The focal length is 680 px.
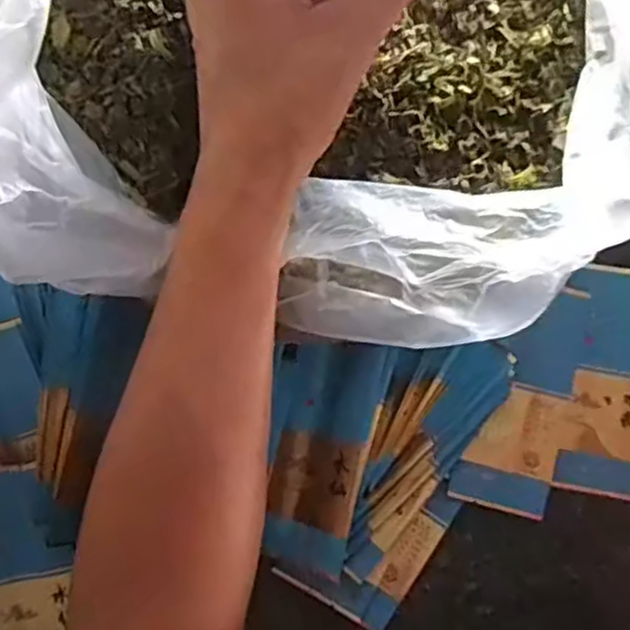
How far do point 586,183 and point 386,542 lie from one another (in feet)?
0.702

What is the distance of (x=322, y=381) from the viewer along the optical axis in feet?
1.252

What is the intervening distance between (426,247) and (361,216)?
0.031 meters

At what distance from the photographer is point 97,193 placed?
264mm

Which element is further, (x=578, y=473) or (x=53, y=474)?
(x=578, y=473)

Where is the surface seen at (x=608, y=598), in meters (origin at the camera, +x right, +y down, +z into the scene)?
(0.163, 0.158, 0.382)

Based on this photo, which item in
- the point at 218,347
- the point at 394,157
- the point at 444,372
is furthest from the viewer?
the point at 444,372

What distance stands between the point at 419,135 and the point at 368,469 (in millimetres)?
169

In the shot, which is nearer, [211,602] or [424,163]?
[211,602]

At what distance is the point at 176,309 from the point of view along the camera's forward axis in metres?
0.283

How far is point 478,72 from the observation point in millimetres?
313

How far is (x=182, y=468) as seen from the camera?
11.05 inches

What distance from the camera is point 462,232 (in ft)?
0.850

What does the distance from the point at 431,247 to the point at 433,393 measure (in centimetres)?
12.1

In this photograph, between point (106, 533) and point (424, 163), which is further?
point (424, 163)

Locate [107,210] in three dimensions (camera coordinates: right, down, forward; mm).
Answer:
(-81, -41, 266)

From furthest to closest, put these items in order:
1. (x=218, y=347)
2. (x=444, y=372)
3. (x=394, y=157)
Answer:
(x=444, y=372)
(x=394, y=157)
(x=218, y=347)

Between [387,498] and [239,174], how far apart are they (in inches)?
7.69

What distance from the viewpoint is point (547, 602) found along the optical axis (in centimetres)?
38.3

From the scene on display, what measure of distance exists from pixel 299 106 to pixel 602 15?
5.99 inches

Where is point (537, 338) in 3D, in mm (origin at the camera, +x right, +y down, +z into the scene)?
(127, 13, 391)

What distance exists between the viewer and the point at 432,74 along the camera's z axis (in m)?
0.308

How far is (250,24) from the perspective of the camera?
23.1 cm
